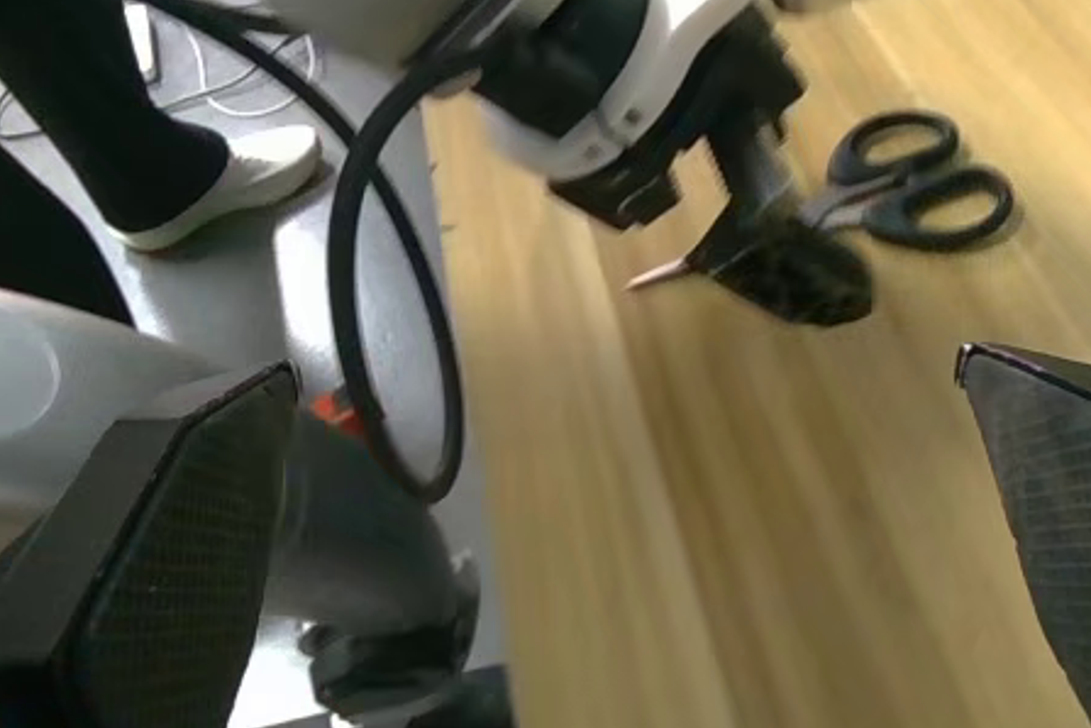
will need to grip the scissors near (882, 199), how wide is it
Roughly is fine.

6 cm.

Compute the depth of the scissors near (882, 199) in camera coordinates. Roughly is fine.

33 cm.

